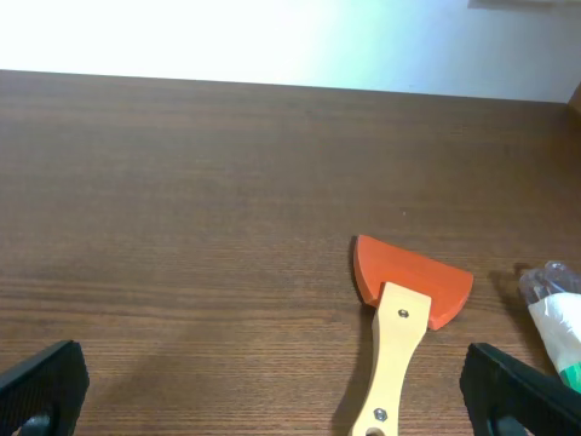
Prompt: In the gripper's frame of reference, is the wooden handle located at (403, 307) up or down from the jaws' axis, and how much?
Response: 4.0 inches down.

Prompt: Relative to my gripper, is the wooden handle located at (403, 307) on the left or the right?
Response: Right.

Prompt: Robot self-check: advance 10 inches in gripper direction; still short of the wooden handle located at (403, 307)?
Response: No.

